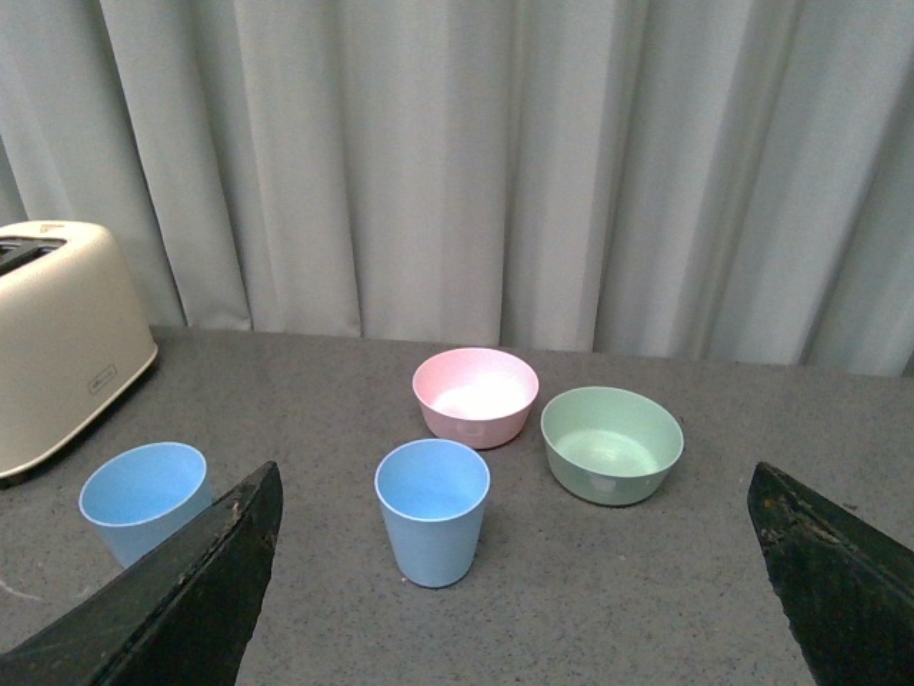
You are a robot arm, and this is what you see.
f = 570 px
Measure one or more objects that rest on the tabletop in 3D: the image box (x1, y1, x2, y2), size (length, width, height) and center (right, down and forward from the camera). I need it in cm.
blue plastic cup: [374, 439, 490, 587]; [7.6, 7.4, 8.1]; [-1.8, 12.5, 40.2] cm

